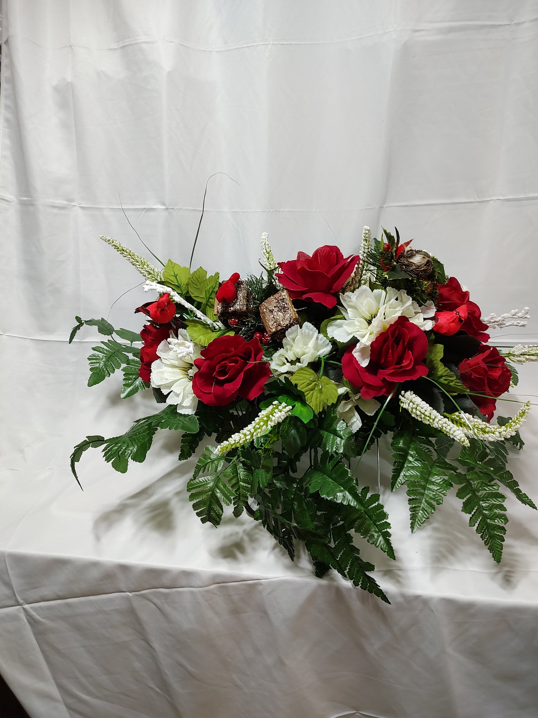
I'd like the real length of the red silk flower at [317, 275], please.
10.4 centimeters

what's the real distance the white chrysanthemum at [376, 317] to the red silk flower at [317, 275]
9.3 centimeters

Measure the straight-line distance from the green leaf at [145, 436] to the red rose at [389, 360].
32.6 centimeters

How far does the camera sit from the red rose at [389, 360]?
66.6 centimeters

Which one's longer overall, the white chrysanthemum at [376, 317] or the red rose at [389, 360]?
the white chrysanthemum

